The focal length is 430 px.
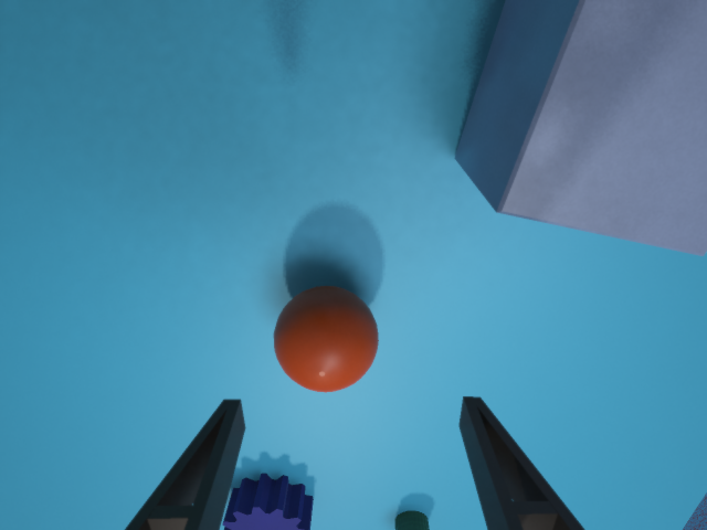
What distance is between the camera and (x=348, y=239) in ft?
0.55

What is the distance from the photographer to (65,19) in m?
0.13

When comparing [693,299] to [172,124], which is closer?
[172,124]

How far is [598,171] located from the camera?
0.320 feet

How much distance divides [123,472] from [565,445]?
9.23 inches

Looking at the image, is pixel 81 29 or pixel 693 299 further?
pixel 693 299

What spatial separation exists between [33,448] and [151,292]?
5.08 inches

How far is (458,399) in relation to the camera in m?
0.20

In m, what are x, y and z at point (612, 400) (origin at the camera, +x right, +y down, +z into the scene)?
(0.123, 0.064, 0.203)

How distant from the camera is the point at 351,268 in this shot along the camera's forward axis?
173mm

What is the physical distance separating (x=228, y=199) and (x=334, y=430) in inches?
4.99

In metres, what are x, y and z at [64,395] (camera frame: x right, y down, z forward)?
(-0.140, 0.063, 0.208)

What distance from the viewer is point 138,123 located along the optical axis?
0.15 m

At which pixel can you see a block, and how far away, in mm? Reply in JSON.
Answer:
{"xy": [595, 118], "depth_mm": 92}

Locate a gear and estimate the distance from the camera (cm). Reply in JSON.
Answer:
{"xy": [268, 506], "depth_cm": 22.1}

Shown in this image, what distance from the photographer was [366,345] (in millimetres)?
151

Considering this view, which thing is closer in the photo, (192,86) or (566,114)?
(566,114)

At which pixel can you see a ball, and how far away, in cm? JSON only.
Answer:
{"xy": [326, 339], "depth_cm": 14.4}

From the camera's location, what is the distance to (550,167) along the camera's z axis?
0.10 meters

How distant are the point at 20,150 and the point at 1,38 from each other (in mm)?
36
